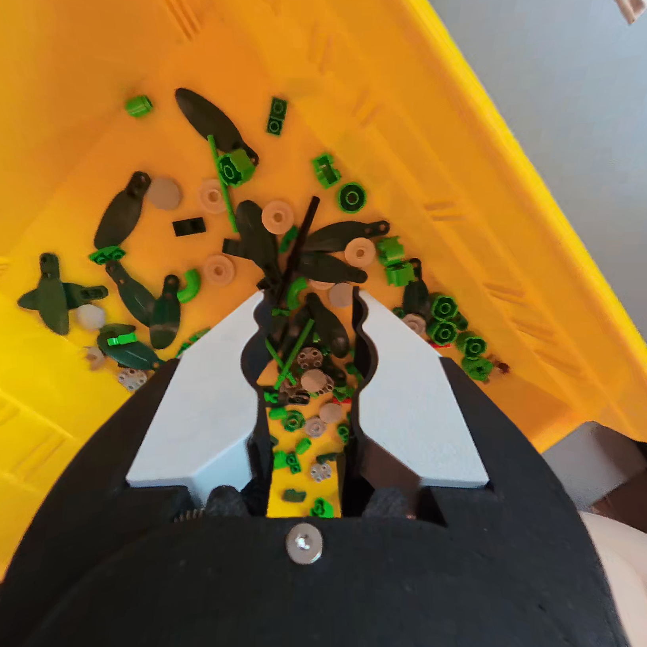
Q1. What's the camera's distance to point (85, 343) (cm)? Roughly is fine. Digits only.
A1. 19

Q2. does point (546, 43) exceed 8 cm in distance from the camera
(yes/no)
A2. yes

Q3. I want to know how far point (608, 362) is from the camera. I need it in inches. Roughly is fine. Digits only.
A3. 5

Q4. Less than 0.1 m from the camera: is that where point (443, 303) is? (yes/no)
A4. no

